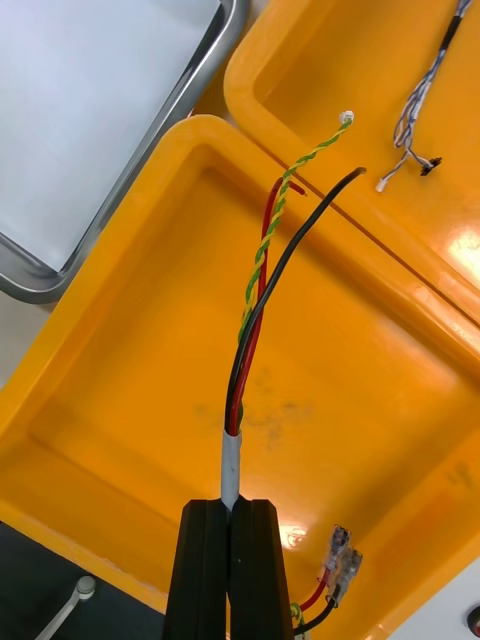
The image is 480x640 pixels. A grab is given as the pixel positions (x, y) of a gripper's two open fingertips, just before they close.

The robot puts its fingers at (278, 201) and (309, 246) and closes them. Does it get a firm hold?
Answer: No

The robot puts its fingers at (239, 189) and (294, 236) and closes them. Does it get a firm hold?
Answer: No

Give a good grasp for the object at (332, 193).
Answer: [[304, 184], [335, 225]]

